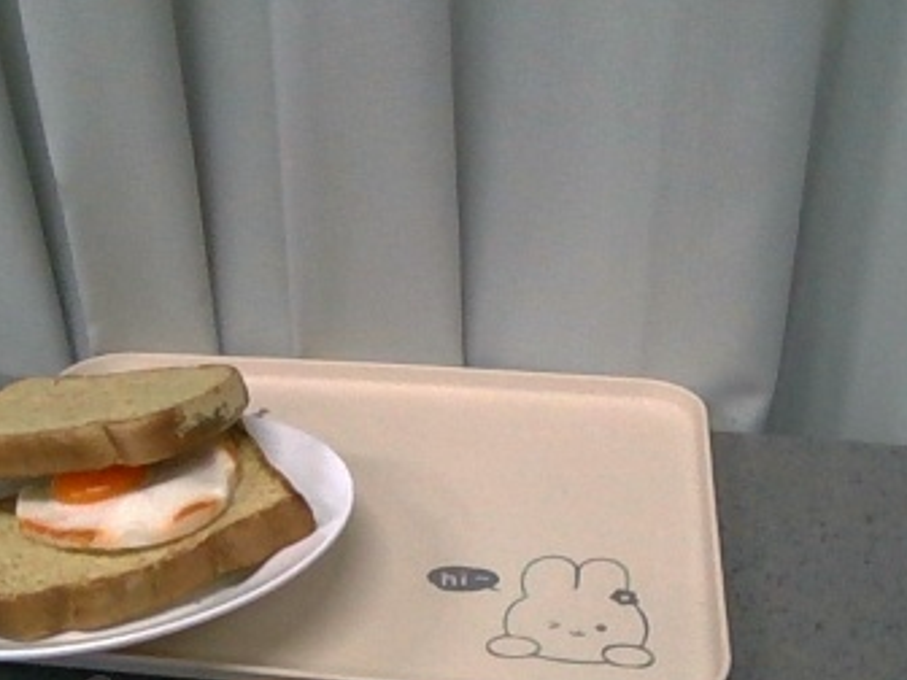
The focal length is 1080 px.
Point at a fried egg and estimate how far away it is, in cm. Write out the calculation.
Location: (125, 505)
Endpoints: (21, 526), (233, 485)
Apparent size = √((233 - 21)² + (526 - 485)²) = 216 px
Actual size ≈ 8.3 cm
Depth = focal length · actual size / apparent size = 1080 · 8.3 / 216 = 41.5 cm
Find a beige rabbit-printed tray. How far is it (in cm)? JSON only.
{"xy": [527, 557], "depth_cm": 49.3}
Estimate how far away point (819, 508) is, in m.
0.528
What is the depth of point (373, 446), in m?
0.576
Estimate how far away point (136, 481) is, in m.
0.430
